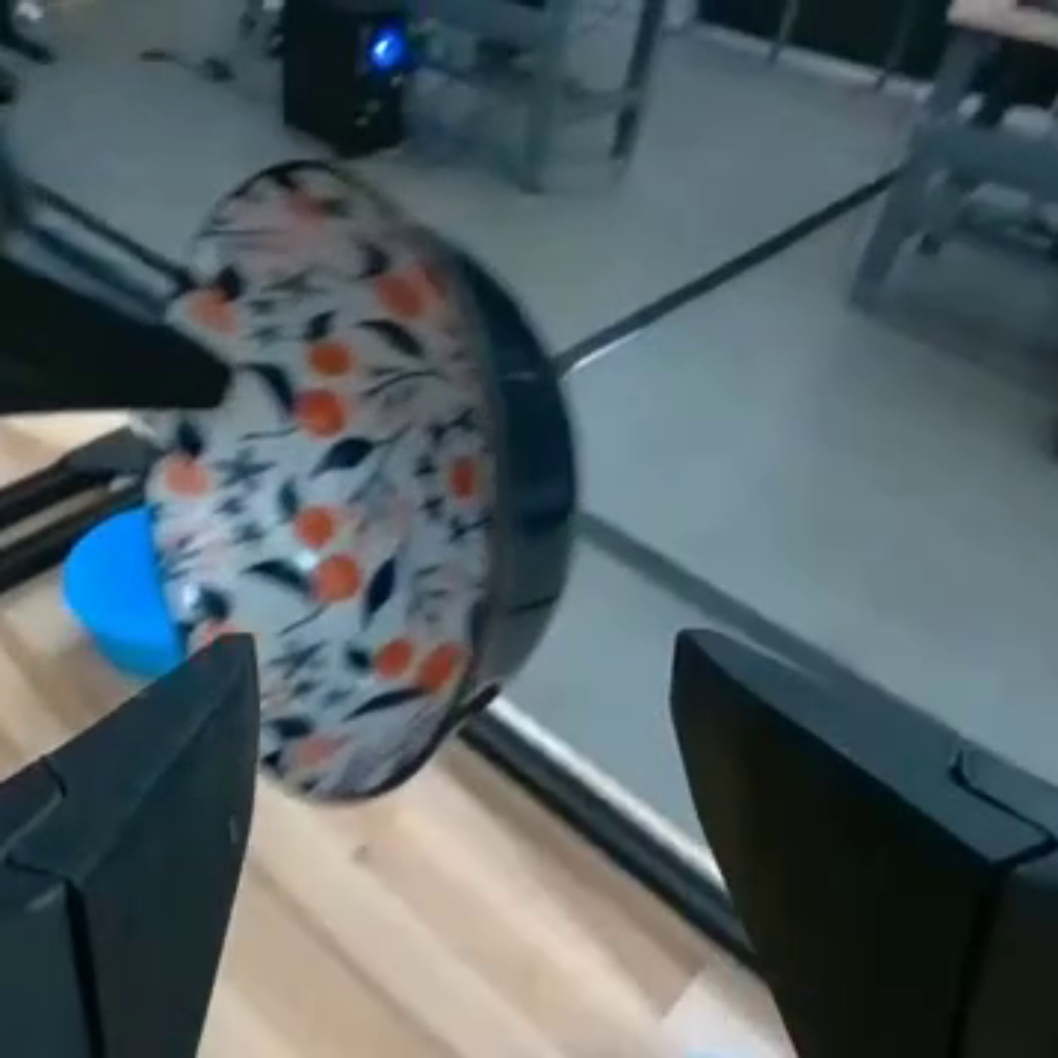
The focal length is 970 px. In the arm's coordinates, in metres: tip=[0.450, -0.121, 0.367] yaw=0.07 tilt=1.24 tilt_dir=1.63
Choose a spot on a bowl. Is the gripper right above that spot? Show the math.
Bowl: pixel (341, 500)
Where the gripper would land: below the picture
Offset right in the picture ≈ -0.023 m
Offset up in the picture ≈ 0.113 m
Picture right, in the arm's axes = (cos(yaw), sin(yaw)) = (cos(0.07), sin(0.07)) = (0.998, 0.070)
Picture up, in the arm's axes = (-sin(yaw), cos(yaw)) = (-0.070, 0.998)
Move = offset right * picture right + offset up * picture up = -0.023 * (0.998, 0.070) + 0.113 * (-0.070, 0.998) = (-0.031, 0.111) m
New position = tip + move = (0.450, -0.121) + (-0.031, 0.111) = (0.419, -0.010) m
Distance to move = sqrt((-0.031)^2 + 0.111^2) = 0.115 m
Lined up (within 0.02 m)? 0.115 >= 0.02, so no
